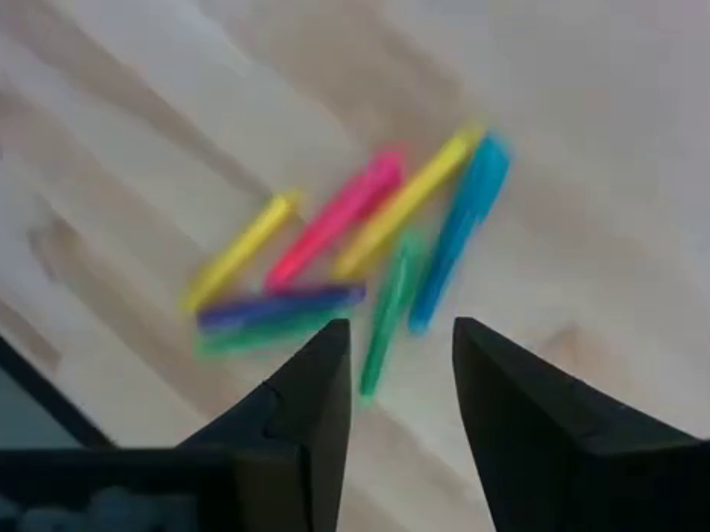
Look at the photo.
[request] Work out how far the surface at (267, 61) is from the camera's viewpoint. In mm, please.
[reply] 213 mm
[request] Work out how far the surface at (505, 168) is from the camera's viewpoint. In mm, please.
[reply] 192 mm
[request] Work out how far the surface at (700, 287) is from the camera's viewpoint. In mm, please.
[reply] 182 mm
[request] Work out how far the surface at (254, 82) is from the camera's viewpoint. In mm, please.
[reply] 217 mm
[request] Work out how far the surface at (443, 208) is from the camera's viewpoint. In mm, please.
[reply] 204 mm
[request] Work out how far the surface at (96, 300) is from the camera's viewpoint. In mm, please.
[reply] 275 mm
